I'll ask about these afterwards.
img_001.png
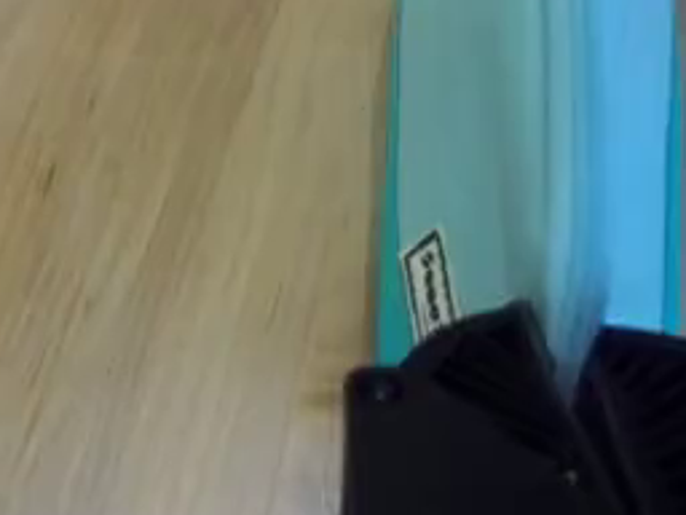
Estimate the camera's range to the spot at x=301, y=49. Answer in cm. 33.3 cm.
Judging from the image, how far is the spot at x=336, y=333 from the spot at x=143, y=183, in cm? 8.2 cm.
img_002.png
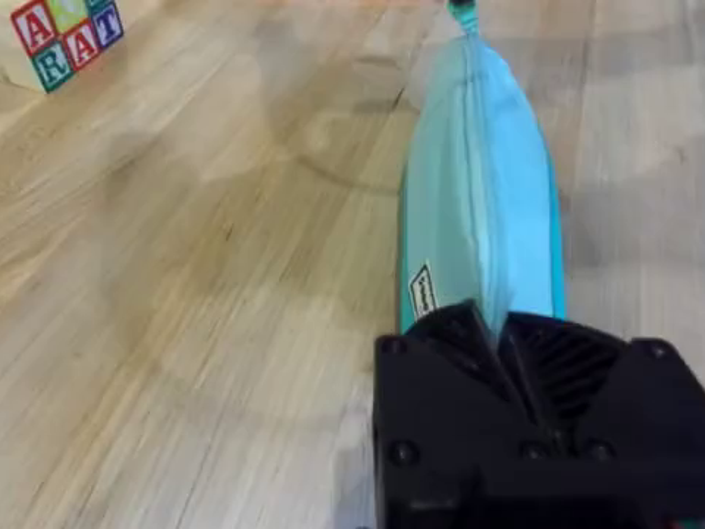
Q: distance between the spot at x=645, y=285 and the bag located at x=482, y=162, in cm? 16.0 cm.
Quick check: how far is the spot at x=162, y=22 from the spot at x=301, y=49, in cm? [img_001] 5.2 cm.
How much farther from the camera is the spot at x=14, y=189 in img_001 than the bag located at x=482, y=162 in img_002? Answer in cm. 10.3 cm.
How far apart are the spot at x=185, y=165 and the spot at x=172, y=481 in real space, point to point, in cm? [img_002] 19.6 cm.
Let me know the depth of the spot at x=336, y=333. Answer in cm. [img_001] 28.7 cm.
